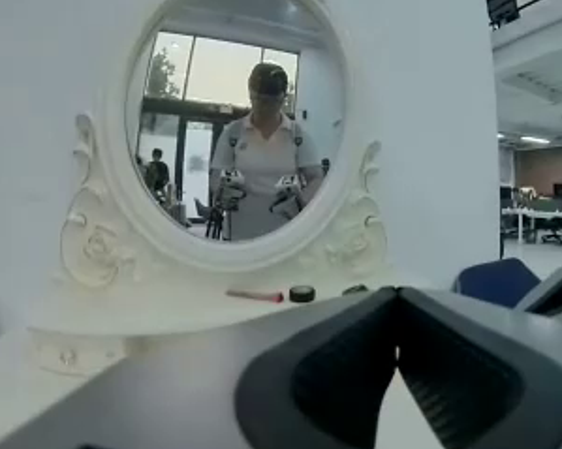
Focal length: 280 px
depth from camera for the spot at pixel (160, 10)
[A] 23cm [B] 98cm [C] 48cm
=> C
In three-dimensional space, how far apart are the spot at pixel (534, 156) and the spot at pixel (284, 263)?
[A] 1104cm [B] 388cm [C] 655cm [D] 1863cm
=> C
how far away is the spot at pixel (271, 164) from the camera in this shot
[A] 100cm [B] 60cm [C] 36cm
=> B
whats closer to the camera the spot at pixel (485, 164) or the spot at pixel (534, 156)
[A] the spot at pixel (485, 164) [B] the spot at pixel (534, 156)
=> A
The spot at pixel (453, 218) or the spot at pixel (284, 263), farther from camera?
[A] the spot at pixel (453, 218) [B] the spot at pixel (284, 263)
=> A
